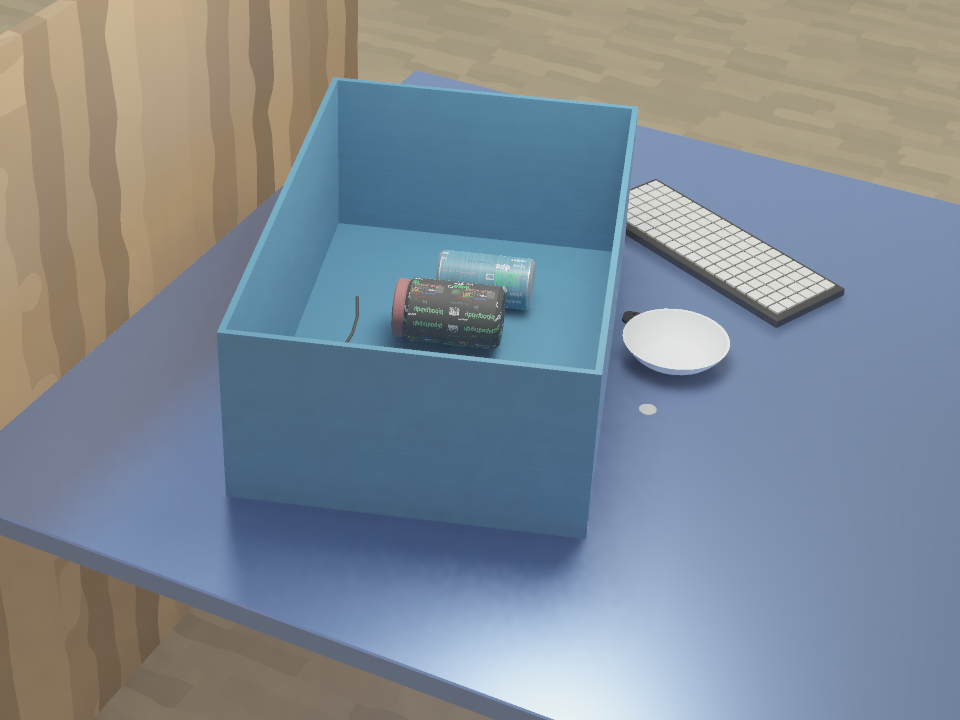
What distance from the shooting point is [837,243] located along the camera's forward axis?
2.460 m

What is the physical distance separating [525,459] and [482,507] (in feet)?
0.277

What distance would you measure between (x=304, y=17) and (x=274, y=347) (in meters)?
0.987

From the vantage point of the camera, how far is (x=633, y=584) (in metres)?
1.876

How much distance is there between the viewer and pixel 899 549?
193.9 centimetres

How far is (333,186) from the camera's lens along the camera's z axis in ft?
7.792

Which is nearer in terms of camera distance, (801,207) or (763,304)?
(763,304)

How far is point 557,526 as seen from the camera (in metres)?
1.928

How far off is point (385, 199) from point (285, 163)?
15.77 inches

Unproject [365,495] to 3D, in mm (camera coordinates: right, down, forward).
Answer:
(-125, 148, 1939)

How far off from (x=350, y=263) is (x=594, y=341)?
35.6 cm

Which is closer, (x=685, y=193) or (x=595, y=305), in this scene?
(x=595, y=305)

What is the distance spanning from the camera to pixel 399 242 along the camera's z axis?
2.411 meters

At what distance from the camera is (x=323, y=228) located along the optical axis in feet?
7.664

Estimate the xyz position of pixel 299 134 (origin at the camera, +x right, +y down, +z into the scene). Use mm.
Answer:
(-282, -352, 2780)

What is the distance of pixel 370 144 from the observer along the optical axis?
2.368 metres

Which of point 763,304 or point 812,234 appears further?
point 812,234
